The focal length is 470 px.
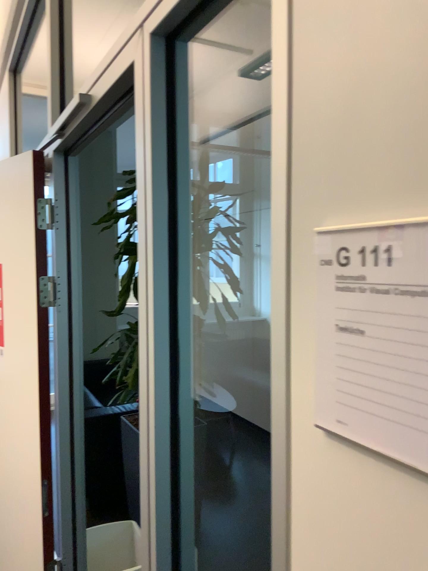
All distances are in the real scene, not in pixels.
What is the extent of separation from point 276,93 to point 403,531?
0.47m

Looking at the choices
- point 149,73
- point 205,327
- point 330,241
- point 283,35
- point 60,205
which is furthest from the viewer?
point 205,327

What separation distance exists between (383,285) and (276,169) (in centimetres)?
20

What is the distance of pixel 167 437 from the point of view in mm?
984

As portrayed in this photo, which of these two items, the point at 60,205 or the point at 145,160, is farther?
the point at 60,205

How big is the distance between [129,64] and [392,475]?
0.95 metres

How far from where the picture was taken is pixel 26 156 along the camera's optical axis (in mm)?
1898

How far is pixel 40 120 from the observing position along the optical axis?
3580mm

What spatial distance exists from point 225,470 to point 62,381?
87.9 inches

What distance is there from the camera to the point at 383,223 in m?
0.43

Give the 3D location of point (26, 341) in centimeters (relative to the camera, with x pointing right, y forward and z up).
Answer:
(-77, 196, -26)

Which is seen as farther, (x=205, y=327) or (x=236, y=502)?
(x=236, y=502)

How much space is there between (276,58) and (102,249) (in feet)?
14.6

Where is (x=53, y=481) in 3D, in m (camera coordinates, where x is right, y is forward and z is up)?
(-0.63, 1.87, -0.80)

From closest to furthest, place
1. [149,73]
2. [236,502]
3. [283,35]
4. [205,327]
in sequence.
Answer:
[283,35] → [149,73] → [205,327] → [236,502]

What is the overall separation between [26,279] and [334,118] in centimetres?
171

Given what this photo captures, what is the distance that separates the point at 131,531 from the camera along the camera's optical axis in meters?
2.51

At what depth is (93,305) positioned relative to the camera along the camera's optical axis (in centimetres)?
487

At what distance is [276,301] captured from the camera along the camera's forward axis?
55 cm

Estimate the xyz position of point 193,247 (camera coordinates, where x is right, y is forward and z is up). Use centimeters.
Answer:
(-11, 273, 18)

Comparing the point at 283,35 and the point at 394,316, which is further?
the point at 283,35

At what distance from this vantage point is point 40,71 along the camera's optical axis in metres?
3.38

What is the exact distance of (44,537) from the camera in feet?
6.23
